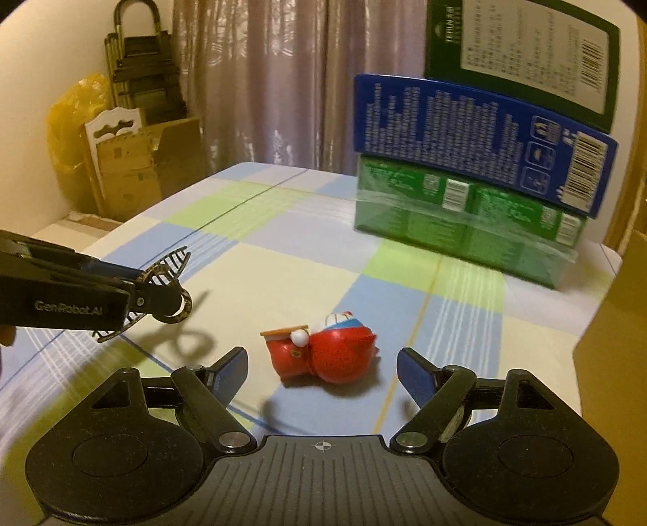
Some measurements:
<question>Which of the surface at (526, 359) and the surface at (256, 42) is at the front, depth-wise?
1) the surface at (526, 359)
2) the surface at (256, 42)</question>
<answer>1)</answer>
<question>which is deeper the surface at (283, 366) or the surface at (343, 228)
1) the surface at (343, 228)
2) the surface at (283, 366)</question>
<answer>1)</answer>
<question>What's the z-distance of the checked tabletop at (282, 259) from the camera?
1) 8.6 inches
2) 12.5 inches</question>
<answer>2)</answer>
<question>Pick the nearer of the surface at (284, 322) and the surface at (322, 47).
1) the surface at (284, 322)
2) the surface at (322, 47)</question>
<answer>1)</answer>
<question>What's the depth of the surface at (497, 229) in this frame?
1) 3.9 inches
2) 7.8 inches
3) 10.9 inches
4) 5.5 inches</question>
<answer>3)</answer>
<question>If you measured straight from the surface at (283, 366) to the checked tabletop at (282, 259) with a ruler, what would you get?
1) 6.1 inches
2) 45.2 inches
3) 23.2 inches
4) 12.0 inches</question>
<answer>1)</answer>
<question>Not the pixel distance, the real one: how far is the surface at (526, 359) from the surface at (322, 47)?
1) 54.5 inches
2) 36.6 inches
3) 24.6 inches
4) 16.5 inches</question>
<answer>1)</answer>
